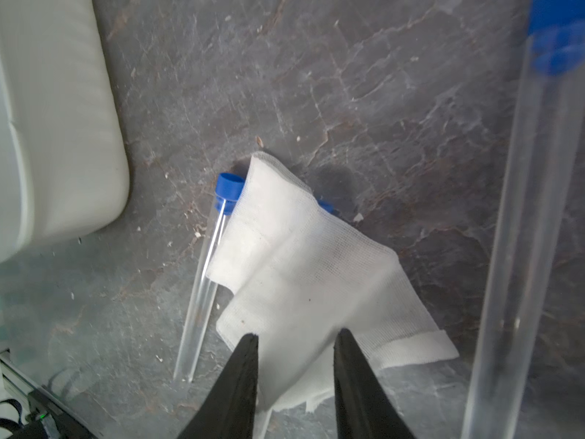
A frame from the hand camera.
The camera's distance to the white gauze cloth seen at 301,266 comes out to 118 mm.
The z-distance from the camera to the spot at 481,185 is 91 mm.
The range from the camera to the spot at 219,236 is 160 mm.
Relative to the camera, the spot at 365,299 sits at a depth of 109 mm.
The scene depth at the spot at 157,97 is 175 mm.
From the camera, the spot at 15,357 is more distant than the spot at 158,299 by 251 mm.
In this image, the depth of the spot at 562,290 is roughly 84 mm.
